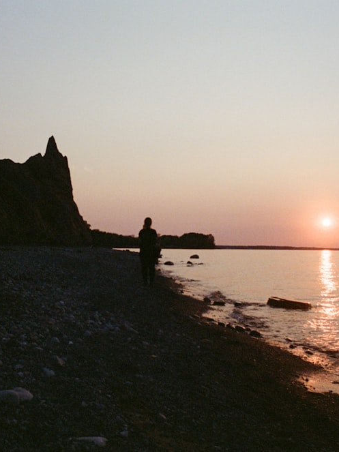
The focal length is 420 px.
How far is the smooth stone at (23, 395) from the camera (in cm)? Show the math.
Endpoints: (13, 389), (33, 398)
Physical size ≈ 33.2 cm
Apparent size = √((33 − 13)² + (398 − 389)²) = 22 px
Depth = focal length × physical size ÷ apparent size = 420 × 33.2 ÷ 22 = 633.8 cm
